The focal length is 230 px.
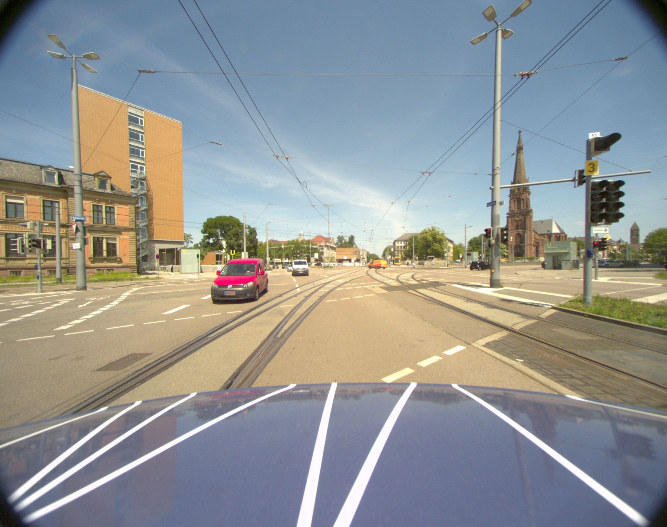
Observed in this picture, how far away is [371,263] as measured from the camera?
5375 cm

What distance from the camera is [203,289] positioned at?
571 inches

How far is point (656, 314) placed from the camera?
6160 mm

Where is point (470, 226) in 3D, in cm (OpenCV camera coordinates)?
(2775, -809, 4796)

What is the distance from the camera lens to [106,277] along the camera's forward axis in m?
27.3

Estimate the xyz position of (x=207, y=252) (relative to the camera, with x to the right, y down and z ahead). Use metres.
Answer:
(-35.20, -3.64, 64.75)

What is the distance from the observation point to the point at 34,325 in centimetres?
703

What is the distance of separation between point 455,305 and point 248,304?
8.07 m

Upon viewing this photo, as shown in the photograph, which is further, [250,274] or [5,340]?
[250,274]

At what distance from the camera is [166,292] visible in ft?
44.9

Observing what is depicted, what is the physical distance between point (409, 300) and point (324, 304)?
3514 mm

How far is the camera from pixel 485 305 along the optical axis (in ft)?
28.0

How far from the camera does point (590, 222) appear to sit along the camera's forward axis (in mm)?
6104

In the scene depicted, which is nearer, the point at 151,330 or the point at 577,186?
the point at 151,330

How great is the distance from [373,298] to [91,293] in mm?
15985

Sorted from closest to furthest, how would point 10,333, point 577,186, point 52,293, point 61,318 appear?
1. point 10,333
2. point 61,318
3. point 577,186
4. point 52,293

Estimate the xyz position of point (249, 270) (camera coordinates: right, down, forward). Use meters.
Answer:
(-3.95, 0.22, 10.91)

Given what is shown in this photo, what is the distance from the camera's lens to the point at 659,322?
17.8 feet

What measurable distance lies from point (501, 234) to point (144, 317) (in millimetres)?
15521

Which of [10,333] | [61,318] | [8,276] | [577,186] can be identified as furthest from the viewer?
[8,276]

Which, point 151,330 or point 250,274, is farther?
point 250,274

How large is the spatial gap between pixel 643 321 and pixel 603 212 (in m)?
2.74

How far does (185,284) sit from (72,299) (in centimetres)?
753
